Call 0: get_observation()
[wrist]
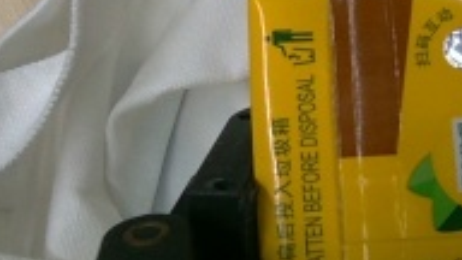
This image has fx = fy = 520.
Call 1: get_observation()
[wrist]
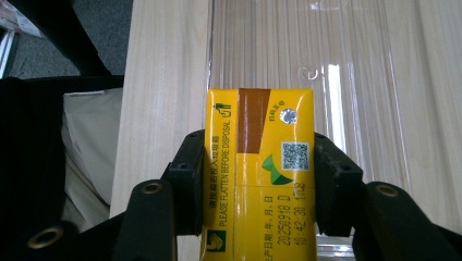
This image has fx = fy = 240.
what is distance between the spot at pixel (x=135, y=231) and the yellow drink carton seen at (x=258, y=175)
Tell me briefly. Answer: It's about 3.6 cm.
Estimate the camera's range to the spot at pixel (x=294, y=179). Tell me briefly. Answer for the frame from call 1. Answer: Looks like 6.9 cm.
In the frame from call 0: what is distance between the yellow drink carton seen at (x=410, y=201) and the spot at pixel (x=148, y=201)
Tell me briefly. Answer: 11.4 cm or so.
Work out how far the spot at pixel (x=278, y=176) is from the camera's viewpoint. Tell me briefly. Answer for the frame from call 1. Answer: Estimated at 7.0 cm.
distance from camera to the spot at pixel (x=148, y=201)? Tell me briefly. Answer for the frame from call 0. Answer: Somewhere near 17.0 cm.
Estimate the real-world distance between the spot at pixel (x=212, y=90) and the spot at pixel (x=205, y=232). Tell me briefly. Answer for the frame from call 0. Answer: It comes to 9.4 cm.
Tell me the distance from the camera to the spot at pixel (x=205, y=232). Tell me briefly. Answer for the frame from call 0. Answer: Maybe 7.3 cm.
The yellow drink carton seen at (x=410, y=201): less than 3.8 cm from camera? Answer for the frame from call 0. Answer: no
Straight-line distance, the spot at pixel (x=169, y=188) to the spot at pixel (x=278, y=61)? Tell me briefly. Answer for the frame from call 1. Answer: My estimate is 17.9 cm.
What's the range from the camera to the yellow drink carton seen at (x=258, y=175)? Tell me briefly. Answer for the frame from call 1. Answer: It's about 7.0 cm away.
